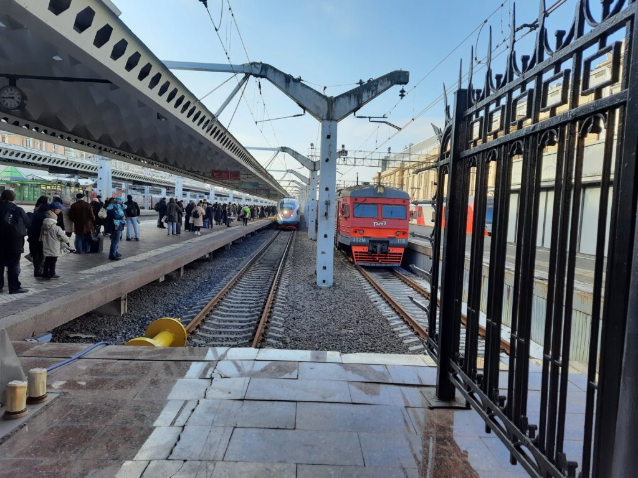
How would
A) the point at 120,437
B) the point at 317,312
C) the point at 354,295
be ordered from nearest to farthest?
the point at 120,437 → the point at 317,312 → the point at 354,295

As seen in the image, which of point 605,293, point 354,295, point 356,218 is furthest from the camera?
point 356,218

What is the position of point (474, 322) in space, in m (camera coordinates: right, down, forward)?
(1.05, 0.57, 2.68)

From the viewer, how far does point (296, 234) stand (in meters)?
31.5

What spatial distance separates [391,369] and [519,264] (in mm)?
2044

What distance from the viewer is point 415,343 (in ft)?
21.2

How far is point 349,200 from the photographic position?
564 inches

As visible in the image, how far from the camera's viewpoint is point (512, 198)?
15039 mm

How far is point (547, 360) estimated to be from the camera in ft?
6.28

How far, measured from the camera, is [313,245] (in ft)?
73.8

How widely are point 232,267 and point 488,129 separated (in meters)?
12.2

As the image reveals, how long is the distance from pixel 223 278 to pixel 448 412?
31.1 ft

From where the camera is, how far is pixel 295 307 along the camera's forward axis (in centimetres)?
832

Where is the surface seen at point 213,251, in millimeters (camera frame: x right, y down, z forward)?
(-4811, 582, 18016)

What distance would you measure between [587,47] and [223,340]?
233 inches

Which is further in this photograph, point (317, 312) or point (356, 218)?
point (356, 218)

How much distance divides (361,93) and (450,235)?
8.57 metres

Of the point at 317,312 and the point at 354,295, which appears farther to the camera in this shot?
the point at 354,295

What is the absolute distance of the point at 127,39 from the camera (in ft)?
18.7

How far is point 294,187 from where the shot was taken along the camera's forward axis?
210 feet

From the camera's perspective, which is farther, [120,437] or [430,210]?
[430,210]

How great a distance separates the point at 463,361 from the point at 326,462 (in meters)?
1.24

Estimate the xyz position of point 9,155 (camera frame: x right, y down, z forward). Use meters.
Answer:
(-12.02, -3.23, 15.34)
